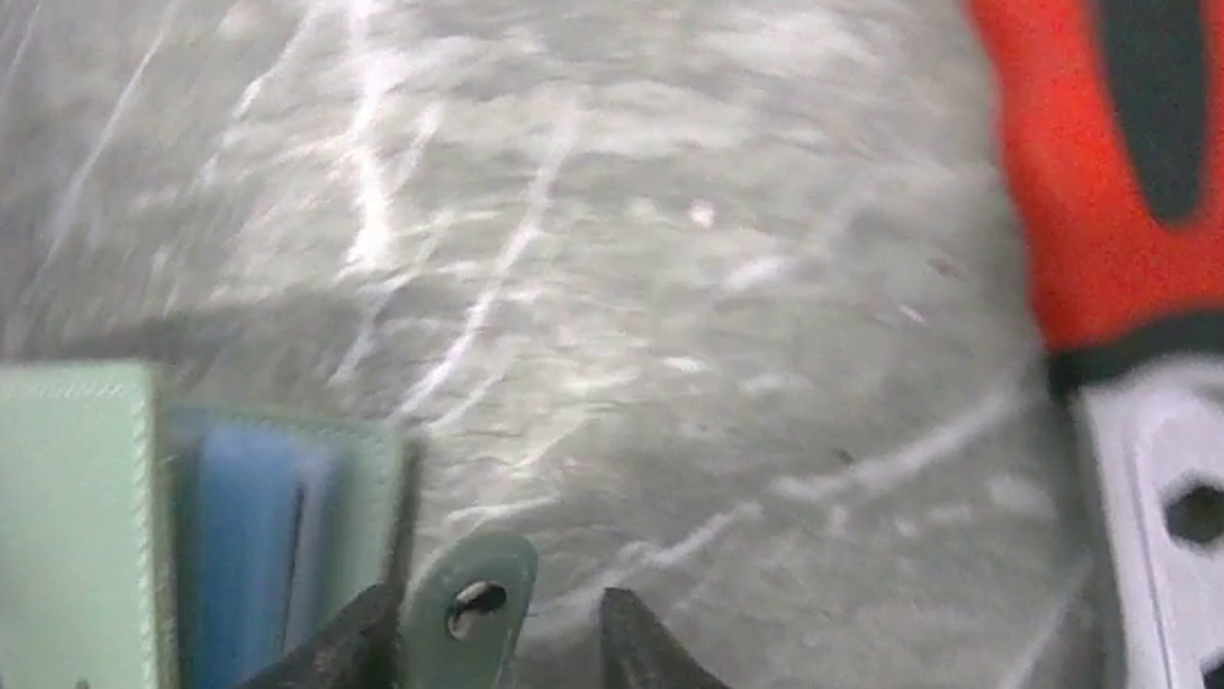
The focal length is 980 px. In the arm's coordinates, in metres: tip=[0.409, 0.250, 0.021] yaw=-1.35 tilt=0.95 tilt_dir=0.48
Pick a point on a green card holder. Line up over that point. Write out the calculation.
Green card holder: at (73, 480)
Where the gripper would land: (522, 604)
Error right in the image ≈ -0.062 m
Error up in the image ≈ 0.020 m
Image right, in the arm's axes = (cos(yaw), sin(yaw)) = (cos(-1.35), sin(-1.35)) = (0.219, -0.976)
Image up, in the arm's axes = (-sin(yaw), cos(yaw)) = (0.976, 0.219)
Move = error right * image right + error up * image up = -0.062 * (0.219, -0.976) + 0.020 * (0.976, 0.219) = (0.006, 0.065) m
Target = tip + move = (0.409, 0.250) + (0.006, 0.065) = (0.415, 0.315) m
Length of the move = sqrt(0.006^2 + 0.065^2) = 0.065 m
Already lined up (within 0.02 m)? 0.065 >= 0.02, so no
